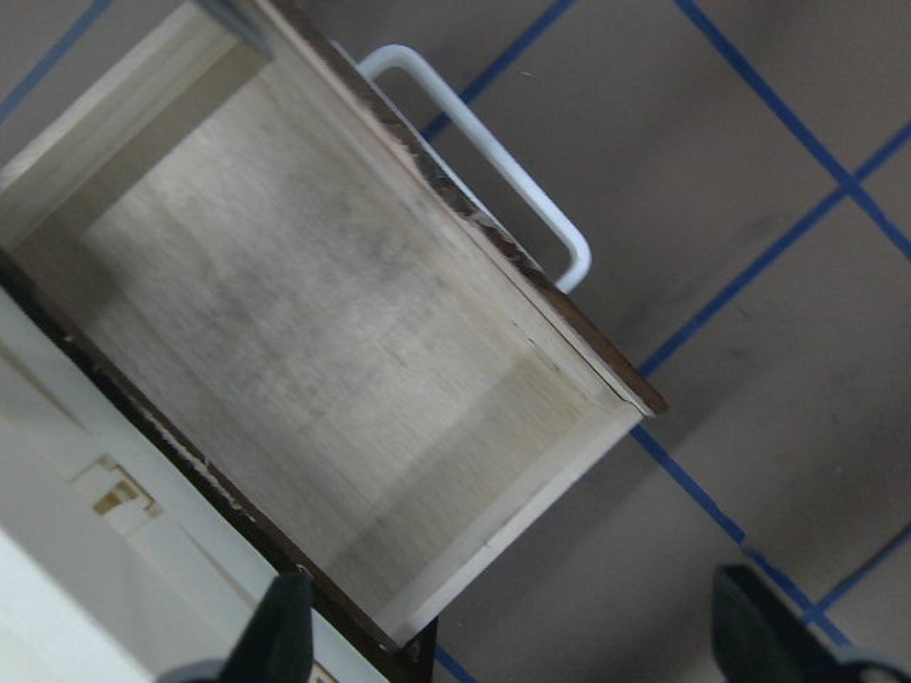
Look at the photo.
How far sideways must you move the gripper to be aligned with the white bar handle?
Left 5.1 centimeters
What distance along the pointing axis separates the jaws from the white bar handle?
20.5 centimeters
